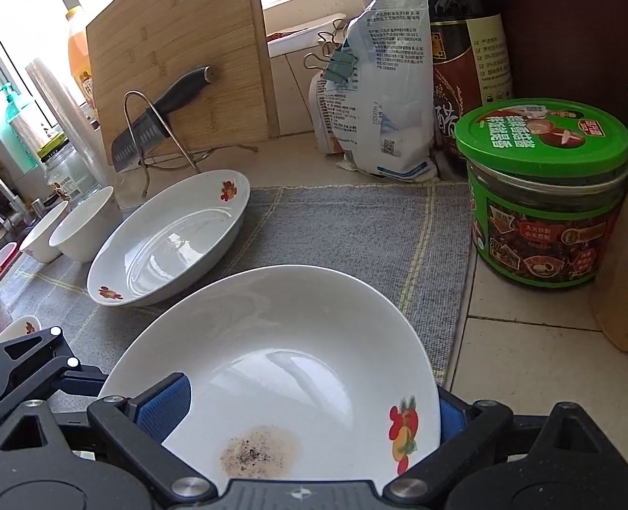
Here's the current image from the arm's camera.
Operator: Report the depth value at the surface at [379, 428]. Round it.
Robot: 5 in.
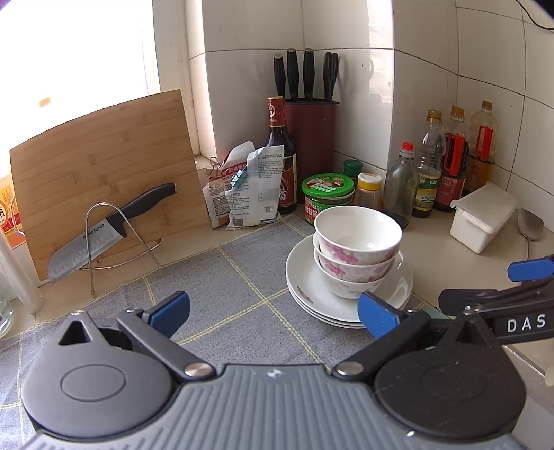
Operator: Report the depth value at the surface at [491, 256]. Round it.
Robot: 15 in.
